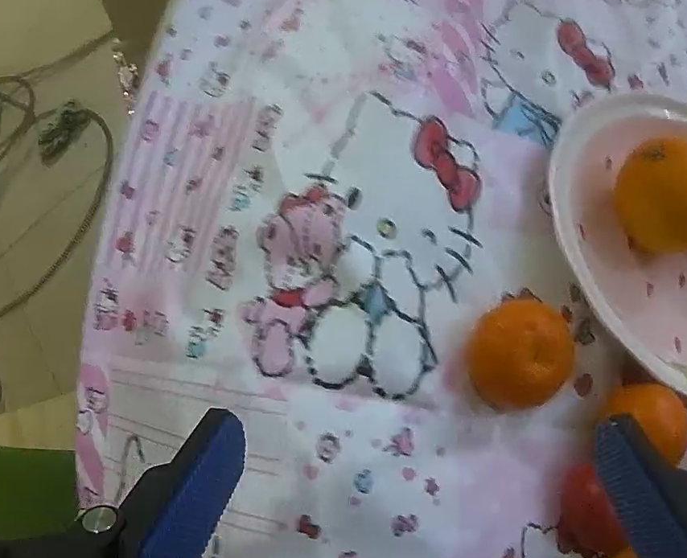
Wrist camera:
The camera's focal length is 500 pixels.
Q: Given the surface at <6, 268> and the surface at <602, 473>, return the one farther from the camera.
1) the surface at <6, 268>
2) the surface at <602, 473>
A: 1
Q: Which one is more distant from the lens: the surface at <503, 258> or the surface at <179, 145>?
1) the surface at <179, 145>
2) the surface at <503, 258>
A: 1
Q: For this photo, is the surface at <185, 523> or the surface at <422, 354> closer to the camera?
1) the surface at <422, 354>
2) the surface at <185, 523>
A: 2
Q: Please tell me the depth of the surface at <365, 408> as seen from the camera.
1) 0.330 metres
2) 0.186 metres
A: 2
